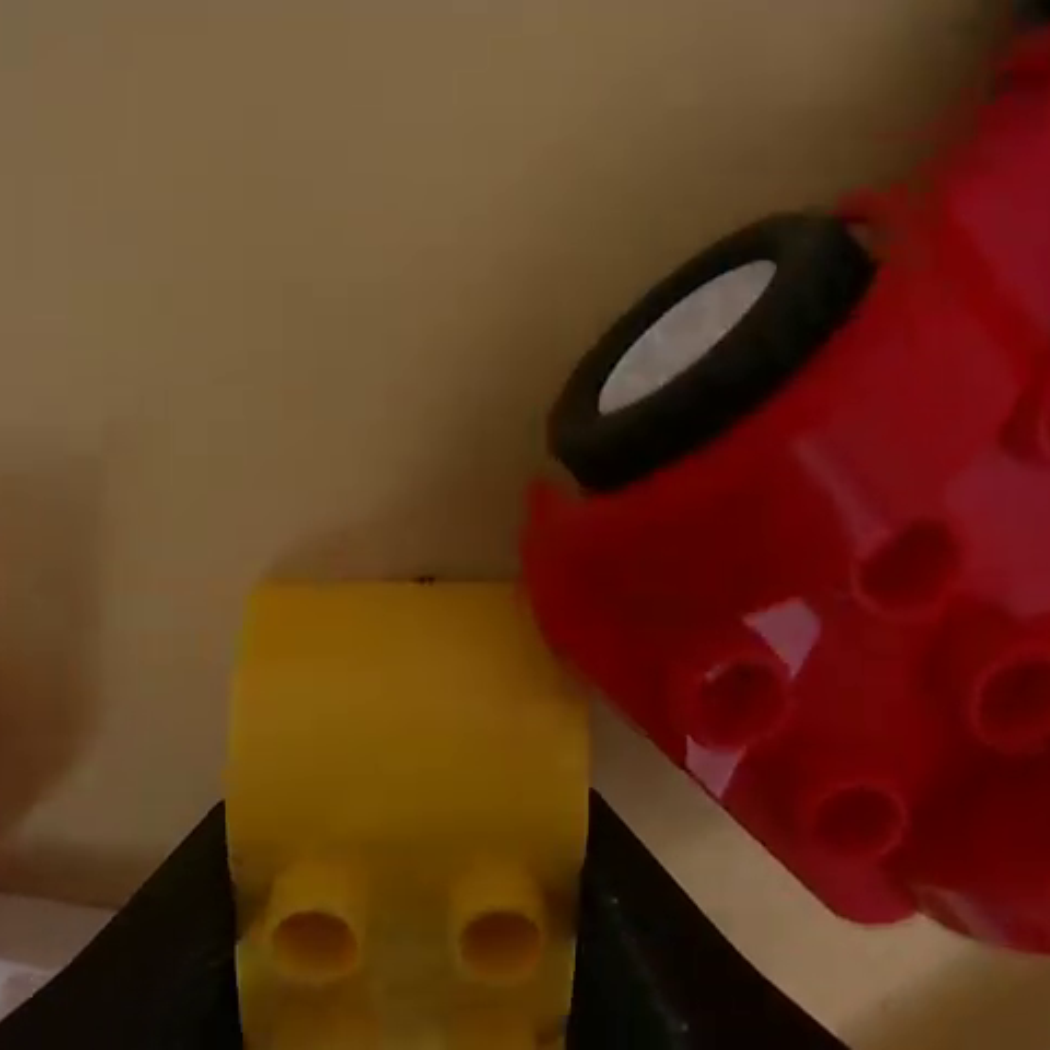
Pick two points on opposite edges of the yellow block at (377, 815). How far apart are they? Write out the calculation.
Real size ≈ 3.0 cm
Edges: (226, 815), (587, 815)
Size in the image = 587 - 226 = 361 px
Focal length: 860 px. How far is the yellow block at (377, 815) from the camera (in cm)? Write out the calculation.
Depth = focal length * real size / size in the image = 860 * 3.0 / 361 = 7.1 cm
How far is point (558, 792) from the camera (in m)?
0.072
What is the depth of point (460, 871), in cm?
7.2
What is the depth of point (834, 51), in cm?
7.4
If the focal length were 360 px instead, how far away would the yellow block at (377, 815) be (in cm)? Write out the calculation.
Depth = focal length * real size / size in the image = 360 * 3.0 / 361 = 3.0 cm
